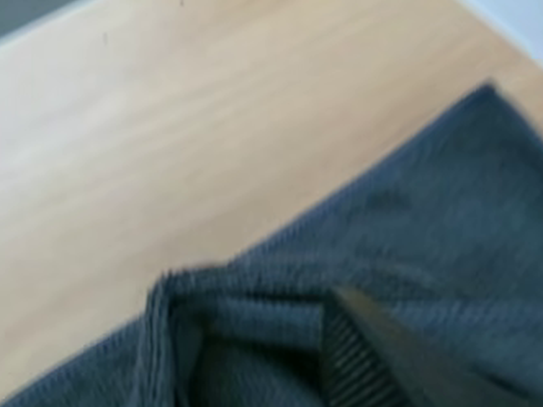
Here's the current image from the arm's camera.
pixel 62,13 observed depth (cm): 28.0
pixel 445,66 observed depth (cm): 26.9
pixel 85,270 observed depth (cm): 22.4
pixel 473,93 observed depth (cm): 23.3
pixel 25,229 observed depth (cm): 23.0
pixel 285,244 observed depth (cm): 22.9
